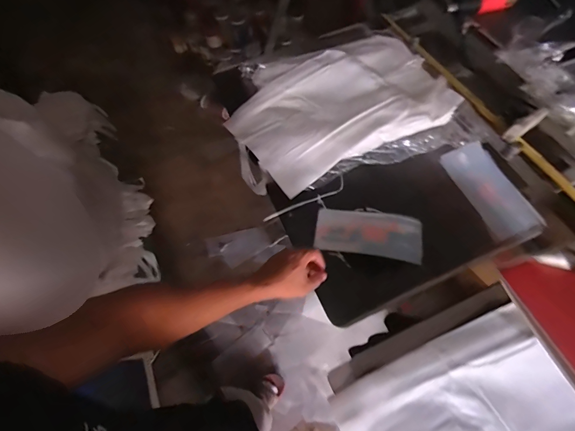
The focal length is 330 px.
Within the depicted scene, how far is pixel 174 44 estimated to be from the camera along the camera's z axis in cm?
230.2

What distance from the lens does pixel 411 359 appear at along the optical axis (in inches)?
20.56

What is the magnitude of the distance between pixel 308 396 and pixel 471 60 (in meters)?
1.383

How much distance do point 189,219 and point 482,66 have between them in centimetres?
149.1

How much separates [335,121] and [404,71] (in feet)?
0.938

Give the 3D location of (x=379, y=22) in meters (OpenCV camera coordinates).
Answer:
(0.347, -0.725, 1.224)

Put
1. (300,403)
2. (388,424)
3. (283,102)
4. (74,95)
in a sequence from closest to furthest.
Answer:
(388,424), (283,102), (300,403), (74,95)

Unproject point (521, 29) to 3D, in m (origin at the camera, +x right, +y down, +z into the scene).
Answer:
(0.660, -0.523, 0.916)

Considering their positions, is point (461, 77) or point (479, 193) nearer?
point (479, 193)

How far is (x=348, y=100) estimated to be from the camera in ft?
2.905

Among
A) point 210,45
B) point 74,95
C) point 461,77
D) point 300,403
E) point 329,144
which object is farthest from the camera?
point 210,45

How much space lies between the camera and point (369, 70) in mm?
937

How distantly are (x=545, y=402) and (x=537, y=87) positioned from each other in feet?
2.756

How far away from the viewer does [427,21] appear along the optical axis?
119.7 centimetres

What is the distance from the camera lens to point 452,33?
1.172 metres

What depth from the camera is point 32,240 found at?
0.920 m

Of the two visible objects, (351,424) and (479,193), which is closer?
(351,424)

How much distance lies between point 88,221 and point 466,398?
108.8 cm

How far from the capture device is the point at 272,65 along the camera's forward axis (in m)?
0.978

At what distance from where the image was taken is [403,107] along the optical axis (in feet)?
2.808

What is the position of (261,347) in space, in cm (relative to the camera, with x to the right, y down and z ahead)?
(-11.2, 57.5, 141.3)

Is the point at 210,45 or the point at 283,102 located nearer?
the point at 283,102

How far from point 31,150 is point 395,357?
3.169ft
